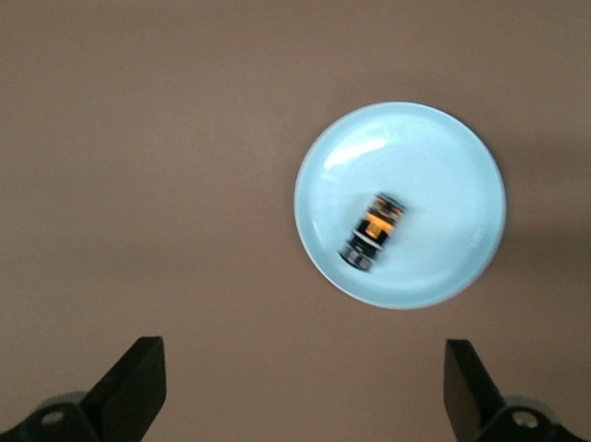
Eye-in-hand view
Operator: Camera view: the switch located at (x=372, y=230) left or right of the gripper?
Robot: Right.
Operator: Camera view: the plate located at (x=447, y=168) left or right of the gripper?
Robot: Right.
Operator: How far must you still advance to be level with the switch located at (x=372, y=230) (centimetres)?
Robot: 25.0 cm.
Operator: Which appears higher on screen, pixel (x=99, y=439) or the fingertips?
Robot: The fingertips.
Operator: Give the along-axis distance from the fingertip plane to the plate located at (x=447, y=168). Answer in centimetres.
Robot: 26.9 cm.
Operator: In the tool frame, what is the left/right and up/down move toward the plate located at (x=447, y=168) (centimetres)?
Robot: 11.2 cm to the right, 5.4 cm up.
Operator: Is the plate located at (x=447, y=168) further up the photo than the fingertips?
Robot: Yes.
